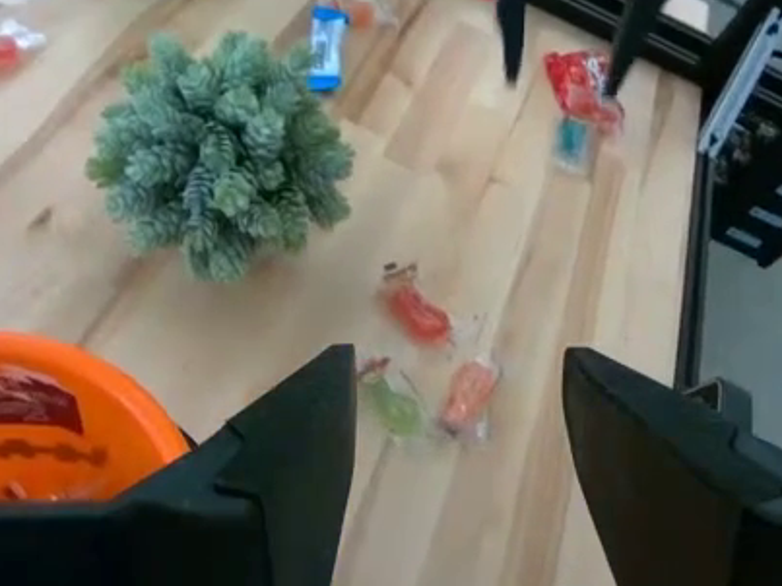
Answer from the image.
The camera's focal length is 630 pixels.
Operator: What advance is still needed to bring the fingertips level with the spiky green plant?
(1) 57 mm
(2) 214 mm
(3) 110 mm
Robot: 2
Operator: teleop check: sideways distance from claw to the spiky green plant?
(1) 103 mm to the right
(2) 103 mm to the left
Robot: 2
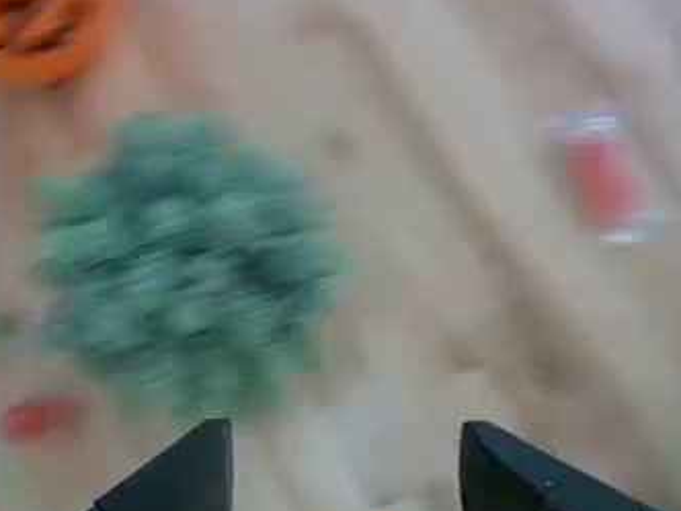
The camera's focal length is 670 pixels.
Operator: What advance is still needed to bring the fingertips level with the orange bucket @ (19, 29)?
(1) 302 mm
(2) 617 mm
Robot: 1
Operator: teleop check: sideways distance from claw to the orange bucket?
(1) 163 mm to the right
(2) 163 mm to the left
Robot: 2
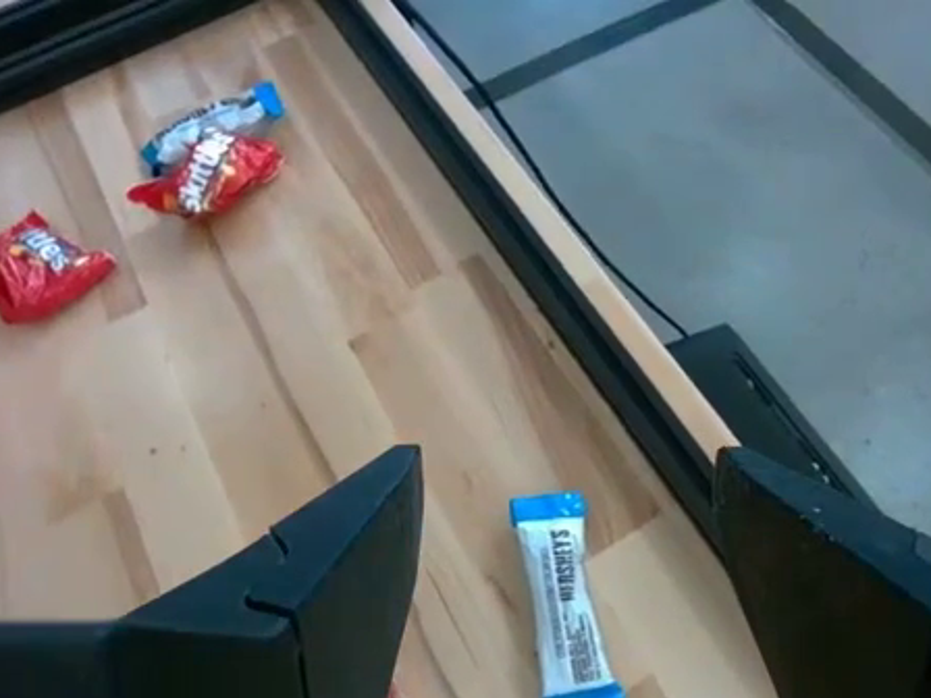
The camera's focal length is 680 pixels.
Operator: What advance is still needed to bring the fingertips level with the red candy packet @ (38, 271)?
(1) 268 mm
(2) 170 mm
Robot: 1
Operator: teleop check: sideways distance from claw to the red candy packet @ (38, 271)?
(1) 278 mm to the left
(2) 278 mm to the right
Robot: 1
